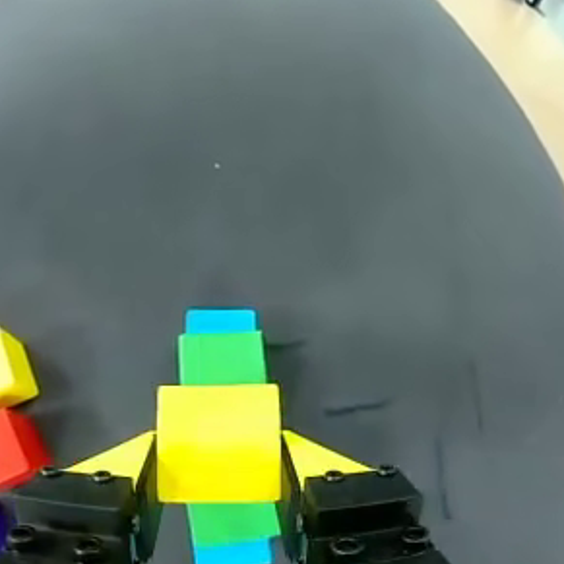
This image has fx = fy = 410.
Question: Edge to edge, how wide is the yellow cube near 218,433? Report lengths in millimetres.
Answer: 30 mm.

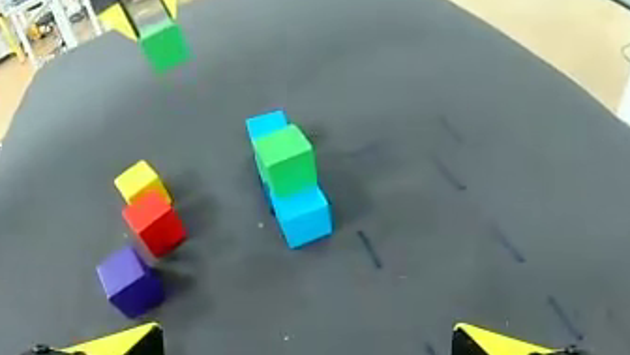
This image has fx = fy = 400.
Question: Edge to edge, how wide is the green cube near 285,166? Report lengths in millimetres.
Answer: 32 mm.

